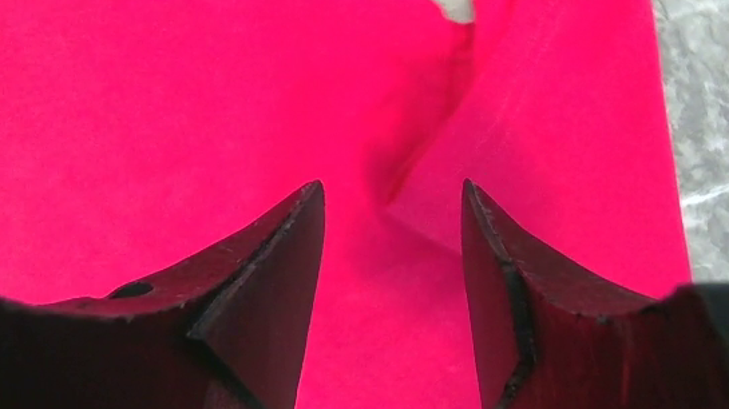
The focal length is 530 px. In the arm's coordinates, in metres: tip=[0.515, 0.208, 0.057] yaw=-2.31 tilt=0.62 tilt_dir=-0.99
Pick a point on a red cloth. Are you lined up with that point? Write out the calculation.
Red cloth: at (203, 39)
Going straight down, the gripper lands at: (377, 155)
Offset right in the image ≈ -0.053 m
Offset up in the image ≈ 0.042 m
Image right, in the arm's axes = (cos(yaw), sin(yaw)) = (cos(-2.31), sin(-2.31)) = (-0.674, -0.739)
Image up, in the arm's axes = (-sin(yaw), cos(yaw)) = (0.739, -0.674)
Move = offset right × image right + offset up × image up = -0.053 × (-0.674, -0.739) + 0.042 × (0.739, -0.674) = (0.067, 0.011) m
New position = tip + move = (0.515, 0.208) + (0.067, 0.011) = (0.582, 0.219) m
Distance to move = √(0.067² + 0.011²) = 0.068 m
Lined up (within 0.02 m)? 0.068 ≥ 0.02, so no
